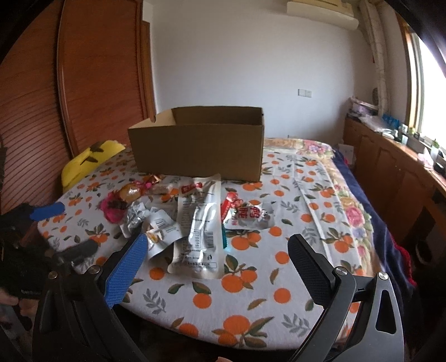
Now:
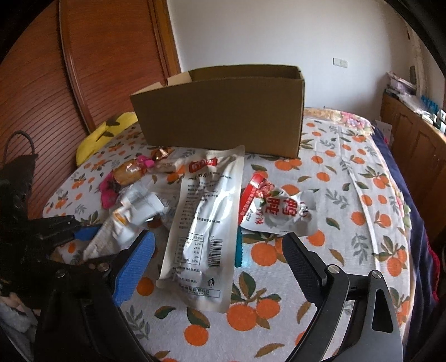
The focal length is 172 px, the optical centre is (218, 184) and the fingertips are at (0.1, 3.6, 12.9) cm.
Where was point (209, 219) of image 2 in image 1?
[202, 219]
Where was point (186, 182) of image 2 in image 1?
[181, 199]
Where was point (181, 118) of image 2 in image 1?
[170, 152]
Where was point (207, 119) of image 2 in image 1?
[191, 153]
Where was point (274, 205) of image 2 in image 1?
[244, 212]
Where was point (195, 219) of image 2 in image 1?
[193, 220]
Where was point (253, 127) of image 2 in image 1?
[226, 160]
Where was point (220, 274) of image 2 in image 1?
[215, 252]
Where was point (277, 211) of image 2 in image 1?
[246, 215]
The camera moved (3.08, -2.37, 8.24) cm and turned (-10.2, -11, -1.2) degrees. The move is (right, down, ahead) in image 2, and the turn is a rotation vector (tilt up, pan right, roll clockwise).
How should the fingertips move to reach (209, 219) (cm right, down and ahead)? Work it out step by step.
Match in image 1: (202, 219)
Lens distortion: small
Corrected for the turn = (202, 219) rotated by (10.2, 11, 1.2) degrees = (235, 188)
Parallax in y = 188 - 219 = -31 px
Pixels from centre = 188 - 184 = 4 px
Depth = (focal length * move down - pixels from centre * move ahead) / parallax = (172 * (-2.37) - 4 * 8.24) / (-31) = (-407.64 - 32.96) / (-31) = -440.6 / (-31) = 14.2 cm
Right of the camera = (x - centre x) * depth / focal length = (209 - 218) * 14.2 / 172 = -0.7 cm
Down from the camera = (y - centre y) * depth / focal length = (219 - 184) * 14.2 / 172 = 2.9 cm
From the fingertips = (right, down, depth) - fingertips = (-0.7, 2.9, 14.2) - (0.1, 3.6, 12.9) = (-0.8, -0.7, 1.3) cm
Between the fingers? maybe
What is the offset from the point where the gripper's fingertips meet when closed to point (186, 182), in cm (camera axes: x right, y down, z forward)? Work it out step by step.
Match in image 1: (181, 199)
Lens distortion: small
Corrected for the turn = (181, 199) rotated by (10.2, 11, 1.2) degrees = (215, 168)
Parallax in x = 215 - 186 = 29 px
Pixels from centre = 215 - 218 = -3 px
Depth = (focal length * move right - pixels from centre * move ahead) / parallax = (172 * 3.08 - (-3) * 8.24) / 29 = (529.76 - (-24.72)) / 29 = 554.48 / 29 = 19.1 cm
Right of the camera = (x - centre x) * depth / focal length = (186 - 218) * 19.1 / 172 = -3.6 cm
Down from the camera = (y - centre y) * depth / focal length = (182 - 184) * 19.1 / 172 = -0.2 cm
From the fingertips = (right, down, depth) - fingertips = (-3.6, -0.2, 19.1) - (0.1, 3.6, 12.9) = (-3.7, -3.8, 6.2) cm
Between the fingers? no
